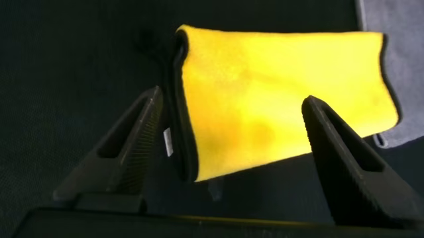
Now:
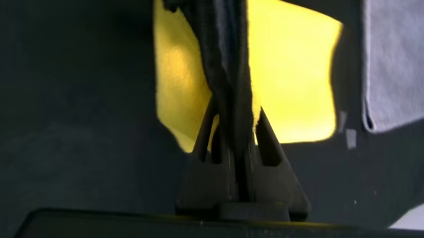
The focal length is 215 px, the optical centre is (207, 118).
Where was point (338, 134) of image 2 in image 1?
hidden
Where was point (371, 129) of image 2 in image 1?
[382, 145]
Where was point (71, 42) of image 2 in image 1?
[108, 96]
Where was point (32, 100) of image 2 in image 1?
[79, 145]
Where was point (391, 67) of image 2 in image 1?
[396, 83]
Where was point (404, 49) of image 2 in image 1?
[408, 65]
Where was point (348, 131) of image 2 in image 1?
hidden
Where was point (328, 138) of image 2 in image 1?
hidden
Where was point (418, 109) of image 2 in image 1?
out of view
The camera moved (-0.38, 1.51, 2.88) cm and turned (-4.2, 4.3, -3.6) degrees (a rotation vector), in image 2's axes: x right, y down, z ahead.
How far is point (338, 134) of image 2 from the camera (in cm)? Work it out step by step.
Same point in image 1: hidden, so can't triangulate
Depth by eye ≈ 28.5 cm
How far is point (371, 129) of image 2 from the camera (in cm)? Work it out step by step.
Same point in image 1: (382, 145)
Lens distortion: small
Without the rotation = (382, 145) rotated by (4.2, -4.3, 3.6) degrees = (354, 138)
Disparity in x = 354 − 371 = -17 px
Pixels from centre = 354 − 207 = 147 px
Depth = (focal length × move right − pixels from centre × move ahead) / disparity = (215 × (-0.38) − 147 × 2.88) / (-17) = (-81.7 − 423.36) / (-17) = -505.06 / (-17) = 29.7 cm
